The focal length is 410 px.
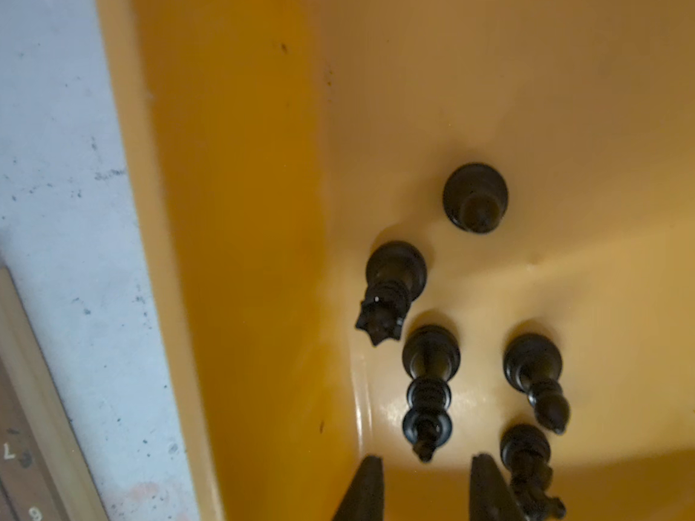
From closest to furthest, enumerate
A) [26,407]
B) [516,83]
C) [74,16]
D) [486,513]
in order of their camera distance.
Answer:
[486,513], [516,83], [74,16], [26,407]

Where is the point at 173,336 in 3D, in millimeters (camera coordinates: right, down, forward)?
(-30, 13, 81)

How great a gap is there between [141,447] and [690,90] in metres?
0.224

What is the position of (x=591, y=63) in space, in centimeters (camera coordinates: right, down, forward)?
(7.1, -5.4, 10.5)

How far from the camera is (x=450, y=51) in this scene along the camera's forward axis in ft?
0.370

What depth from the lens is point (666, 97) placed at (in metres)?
0.103

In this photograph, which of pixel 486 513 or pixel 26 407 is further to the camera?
pixel 26 407

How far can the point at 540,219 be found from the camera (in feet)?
0.394

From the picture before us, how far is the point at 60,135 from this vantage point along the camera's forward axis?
148 millimetres

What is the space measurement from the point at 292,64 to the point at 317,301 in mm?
67

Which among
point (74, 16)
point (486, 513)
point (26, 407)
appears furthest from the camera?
point (26, 407)

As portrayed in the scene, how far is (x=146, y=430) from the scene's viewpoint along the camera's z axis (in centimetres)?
17.5

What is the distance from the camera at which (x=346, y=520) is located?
0.241 feet

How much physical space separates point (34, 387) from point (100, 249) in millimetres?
53

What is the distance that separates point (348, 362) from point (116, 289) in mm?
84

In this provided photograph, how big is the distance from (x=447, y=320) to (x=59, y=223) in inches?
5.26

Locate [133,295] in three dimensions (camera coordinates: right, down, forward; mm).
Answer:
(-72, 11, 160)

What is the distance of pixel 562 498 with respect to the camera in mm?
146

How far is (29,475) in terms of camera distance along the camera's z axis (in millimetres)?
169

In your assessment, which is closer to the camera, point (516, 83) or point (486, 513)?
point (486, 513)

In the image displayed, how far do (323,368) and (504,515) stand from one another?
0.081m

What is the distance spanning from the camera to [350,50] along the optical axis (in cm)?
11.9

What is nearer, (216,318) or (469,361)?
(216,318)
